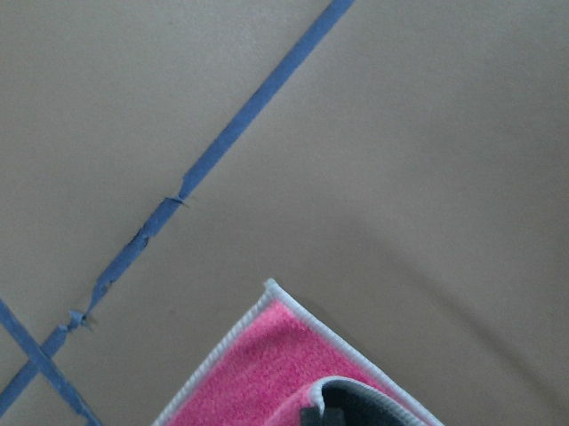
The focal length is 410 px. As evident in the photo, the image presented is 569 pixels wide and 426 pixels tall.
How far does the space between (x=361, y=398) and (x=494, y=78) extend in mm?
175

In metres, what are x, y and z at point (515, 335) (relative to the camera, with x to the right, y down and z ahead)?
(0.111, 0.060, 0.199)

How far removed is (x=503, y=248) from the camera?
204 mm

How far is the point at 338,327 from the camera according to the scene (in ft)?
0.71

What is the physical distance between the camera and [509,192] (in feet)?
0.67

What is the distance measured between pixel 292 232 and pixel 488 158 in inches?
4.24

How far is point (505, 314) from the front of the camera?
20.1cm

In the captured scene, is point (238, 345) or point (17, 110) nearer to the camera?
point (238, 345)

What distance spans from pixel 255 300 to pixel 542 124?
17.3 cm

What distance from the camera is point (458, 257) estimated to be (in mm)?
207

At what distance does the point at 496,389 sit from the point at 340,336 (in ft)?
0.26

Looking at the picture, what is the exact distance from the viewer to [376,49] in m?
0.22

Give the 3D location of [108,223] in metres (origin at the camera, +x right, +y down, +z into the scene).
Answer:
(-0.106, 0.007, 0.246)

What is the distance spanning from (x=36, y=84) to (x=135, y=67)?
70mm

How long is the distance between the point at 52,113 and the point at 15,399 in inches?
7.04

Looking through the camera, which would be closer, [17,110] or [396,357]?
[396,357]

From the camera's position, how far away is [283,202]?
0.23 meters

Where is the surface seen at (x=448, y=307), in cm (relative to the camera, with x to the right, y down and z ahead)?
(8.2, 4.8, 20.6)

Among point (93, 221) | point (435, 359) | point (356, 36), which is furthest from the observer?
point (93, 221)

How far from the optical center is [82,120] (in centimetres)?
25.6

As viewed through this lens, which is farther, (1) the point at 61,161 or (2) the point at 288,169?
(1) the point at 61,161

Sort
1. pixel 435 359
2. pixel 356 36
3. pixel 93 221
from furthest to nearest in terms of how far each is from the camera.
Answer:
pixel 93 221 > pixel 356 36 > pixel 435 359

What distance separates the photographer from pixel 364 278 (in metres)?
0.21
